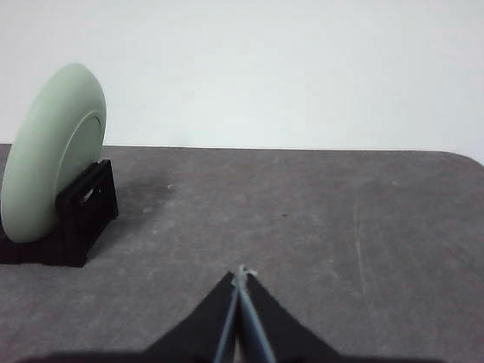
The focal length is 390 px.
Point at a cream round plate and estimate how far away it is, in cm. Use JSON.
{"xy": [61, 132], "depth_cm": 34.8}
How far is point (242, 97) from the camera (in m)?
0.72
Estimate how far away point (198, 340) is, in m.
0.08
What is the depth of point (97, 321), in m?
0.34
